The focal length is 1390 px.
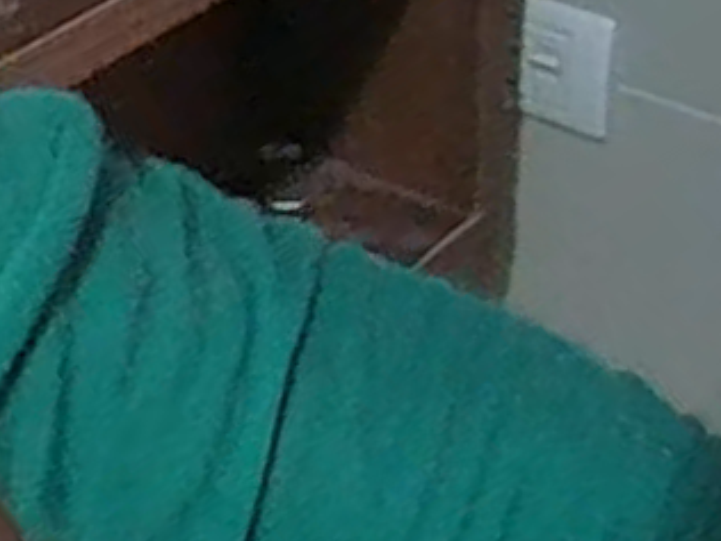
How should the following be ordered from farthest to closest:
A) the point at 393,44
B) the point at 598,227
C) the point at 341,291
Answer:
1. the point at 598,227
2. the point at 393,44
3. the point at 341,291

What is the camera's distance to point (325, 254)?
281 mm

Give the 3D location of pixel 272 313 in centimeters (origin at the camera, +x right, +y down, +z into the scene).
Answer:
(-1.6, 0.8, 26.2)

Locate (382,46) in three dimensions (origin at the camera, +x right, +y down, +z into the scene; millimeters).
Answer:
(10, -106, 659)

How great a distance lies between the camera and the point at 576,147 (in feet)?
2.349

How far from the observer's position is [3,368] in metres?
0.228

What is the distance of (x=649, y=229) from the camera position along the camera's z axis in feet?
2.355

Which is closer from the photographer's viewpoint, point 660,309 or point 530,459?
point 530,459

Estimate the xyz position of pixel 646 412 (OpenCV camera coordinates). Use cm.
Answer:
(6.1, 3.0, 29.6)

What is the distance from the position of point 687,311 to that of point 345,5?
0.811 ft

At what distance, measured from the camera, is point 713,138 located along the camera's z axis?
2.128ft

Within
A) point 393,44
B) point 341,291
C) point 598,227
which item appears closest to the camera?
point 341,291

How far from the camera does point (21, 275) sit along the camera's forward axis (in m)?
0.225

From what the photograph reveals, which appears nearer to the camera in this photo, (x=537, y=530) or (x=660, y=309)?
(x=537, y=530)

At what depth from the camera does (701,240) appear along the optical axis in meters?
0.698

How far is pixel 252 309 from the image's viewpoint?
26.0cm

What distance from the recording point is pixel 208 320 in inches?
9.96

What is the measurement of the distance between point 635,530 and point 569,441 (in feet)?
0.075

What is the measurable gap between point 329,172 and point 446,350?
0.415 metres

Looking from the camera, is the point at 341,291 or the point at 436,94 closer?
the point at 341,291

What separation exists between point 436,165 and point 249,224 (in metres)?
0.421

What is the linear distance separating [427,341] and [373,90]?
0.411 m
